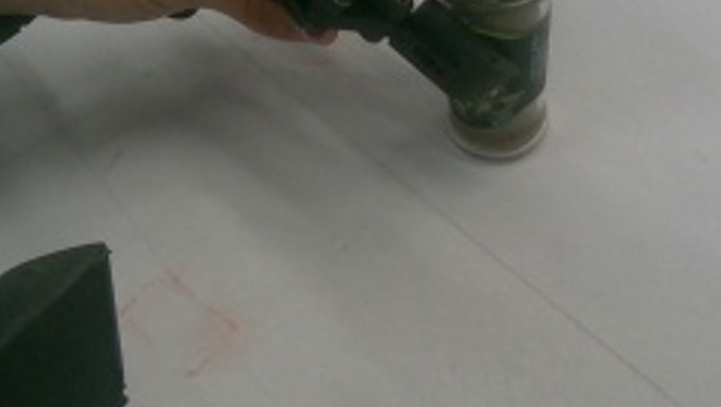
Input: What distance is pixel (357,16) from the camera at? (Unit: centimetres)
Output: 20.2 centimeters
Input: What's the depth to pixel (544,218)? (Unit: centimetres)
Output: 24.4 centimeters
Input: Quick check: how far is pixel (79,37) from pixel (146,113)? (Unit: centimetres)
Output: 8.1 centimeters
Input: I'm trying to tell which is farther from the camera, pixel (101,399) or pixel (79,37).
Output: Pixel (79,37)
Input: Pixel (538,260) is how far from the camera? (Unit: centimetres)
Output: 23.4 centimeters
